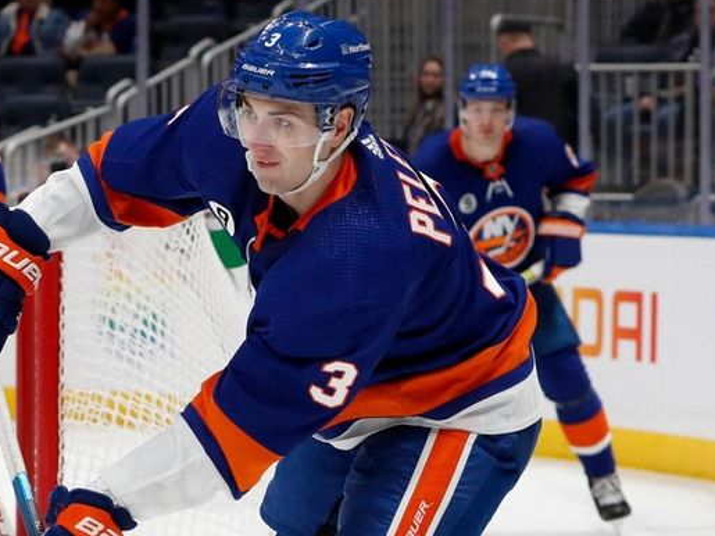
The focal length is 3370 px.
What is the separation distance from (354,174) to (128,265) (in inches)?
117

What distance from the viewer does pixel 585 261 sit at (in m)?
11.0

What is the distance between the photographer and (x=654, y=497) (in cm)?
1013

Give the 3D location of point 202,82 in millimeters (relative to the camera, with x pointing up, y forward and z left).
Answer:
(733, 13327, 615)

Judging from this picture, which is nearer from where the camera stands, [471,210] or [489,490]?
[489,490]

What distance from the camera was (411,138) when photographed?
1234cm

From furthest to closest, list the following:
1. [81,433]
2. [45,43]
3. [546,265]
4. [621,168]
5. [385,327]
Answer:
[45,43] > [621,168] > [546,265] > [81,433] > [385,327]

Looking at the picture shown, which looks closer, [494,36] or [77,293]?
[77,293]

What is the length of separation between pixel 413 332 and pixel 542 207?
16.1 ft

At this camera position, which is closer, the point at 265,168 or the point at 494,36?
the point at 265,168

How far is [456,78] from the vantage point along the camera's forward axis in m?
12.2

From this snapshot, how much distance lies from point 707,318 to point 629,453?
69 centimetres

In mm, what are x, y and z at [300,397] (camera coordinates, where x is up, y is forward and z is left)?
(-150, 3891, 66)

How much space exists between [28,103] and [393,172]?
9.58 metres

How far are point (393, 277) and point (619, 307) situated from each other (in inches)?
276

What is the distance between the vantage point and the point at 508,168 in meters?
9.04

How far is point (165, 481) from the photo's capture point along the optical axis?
3.89 metres

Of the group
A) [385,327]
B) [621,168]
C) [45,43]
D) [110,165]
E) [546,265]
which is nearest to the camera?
[385,327]

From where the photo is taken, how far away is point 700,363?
1050cm

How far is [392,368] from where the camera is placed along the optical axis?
432 centimetres

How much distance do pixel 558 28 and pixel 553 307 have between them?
113 inches

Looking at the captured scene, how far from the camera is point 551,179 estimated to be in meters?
9.13

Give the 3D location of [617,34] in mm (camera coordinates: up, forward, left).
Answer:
(794, 11456, -881)
